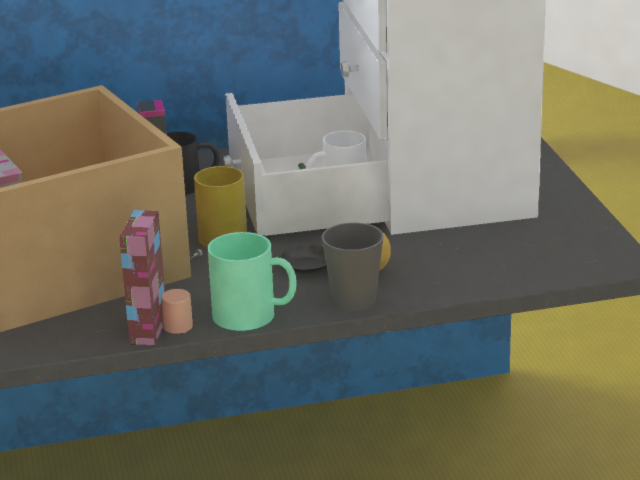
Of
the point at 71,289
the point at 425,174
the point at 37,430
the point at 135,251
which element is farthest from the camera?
the point at 37,430

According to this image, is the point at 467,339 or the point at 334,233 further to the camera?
the point at 467,339

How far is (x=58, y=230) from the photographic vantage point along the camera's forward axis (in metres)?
2.351

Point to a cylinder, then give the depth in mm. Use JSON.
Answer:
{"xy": [176, 311], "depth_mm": 2329}

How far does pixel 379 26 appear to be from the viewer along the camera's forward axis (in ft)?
8.097

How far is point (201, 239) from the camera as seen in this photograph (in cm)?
259.4

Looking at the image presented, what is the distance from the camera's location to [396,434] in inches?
124.91

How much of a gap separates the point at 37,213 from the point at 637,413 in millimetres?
1422

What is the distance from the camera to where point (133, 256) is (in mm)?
2256

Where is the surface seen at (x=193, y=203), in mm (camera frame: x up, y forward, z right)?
(62, 2736, -215)

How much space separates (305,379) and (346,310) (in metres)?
0.881

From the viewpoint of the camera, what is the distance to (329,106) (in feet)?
9.289

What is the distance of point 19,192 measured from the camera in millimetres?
2295

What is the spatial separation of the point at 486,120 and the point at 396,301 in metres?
0.348

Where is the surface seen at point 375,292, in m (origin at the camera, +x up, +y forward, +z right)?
(-0.078, 2.397, 0.083)

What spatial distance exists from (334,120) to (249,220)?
0.941ft

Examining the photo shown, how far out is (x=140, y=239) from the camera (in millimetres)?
2242

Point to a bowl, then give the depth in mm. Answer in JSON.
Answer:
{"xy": [305, 257], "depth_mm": 2539}

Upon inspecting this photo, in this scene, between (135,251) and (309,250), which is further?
(309,250)
